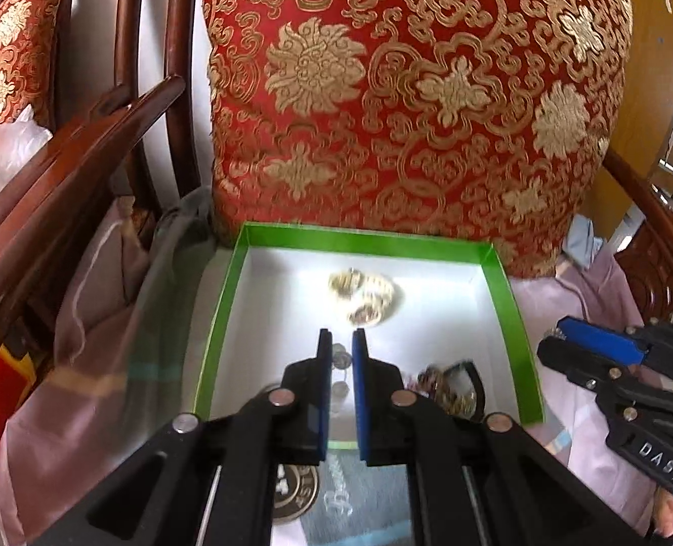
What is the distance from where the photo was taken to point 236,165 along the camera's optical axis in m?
0.26

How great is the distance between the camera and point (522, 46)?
6.18 inches

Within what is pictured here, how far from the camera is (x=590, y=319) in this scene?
335 millimetres

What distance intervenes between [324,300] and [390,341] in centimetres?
8.4

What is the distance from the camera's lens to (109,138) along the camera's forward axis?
191 millimetres

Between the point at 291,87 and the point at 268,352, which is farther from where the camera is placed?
the point at 268,352

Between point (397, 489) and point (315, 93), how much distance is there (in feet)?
1.06

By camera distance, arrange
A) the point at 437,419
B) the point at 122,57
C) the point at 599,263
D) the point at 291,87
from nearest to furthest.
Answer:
the point at 437,419
the point at 291,87
the point at 122,57
the point at 599,263

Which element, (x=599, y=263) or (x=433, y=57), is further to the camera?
(x=599, y=263)

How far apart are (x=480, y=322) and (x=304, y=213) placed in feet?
0.75

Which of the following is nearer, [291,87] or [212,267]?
[291,87]

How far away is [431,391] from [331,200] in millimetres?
194

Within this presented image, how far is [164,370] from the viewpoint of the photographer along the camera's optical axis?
24.1 centimetres

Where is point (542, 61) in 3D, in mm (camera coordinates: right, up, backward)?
(165, 166, -163)

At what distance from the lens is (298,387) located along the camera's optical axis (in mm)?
88

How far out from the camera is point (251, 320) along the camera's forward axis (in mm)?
309

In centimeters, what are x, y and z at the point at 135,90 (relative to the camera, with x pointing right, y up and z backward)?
(-27.9, 24.8, -30.7)

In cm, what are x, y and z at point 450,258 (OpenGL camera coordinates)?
(12.7, 1.6, -33.1)

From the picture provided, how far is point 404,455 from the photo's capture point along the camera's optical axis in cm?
6.8

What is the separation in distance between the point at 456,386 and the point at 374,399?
23.8cm

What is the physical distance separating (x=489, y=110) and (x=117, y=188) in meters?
0.53

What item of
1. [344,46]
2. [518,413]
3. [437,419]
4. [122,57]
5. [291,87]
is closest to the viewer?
[437,419]

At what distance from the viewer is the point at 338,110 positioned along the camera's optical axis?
208 mm
